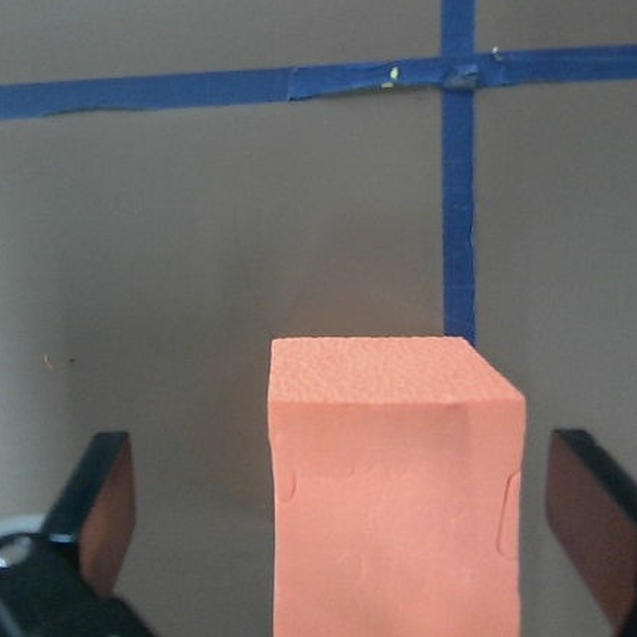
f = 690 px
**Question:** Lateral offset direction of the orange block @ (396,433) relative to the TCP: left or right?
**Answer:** right

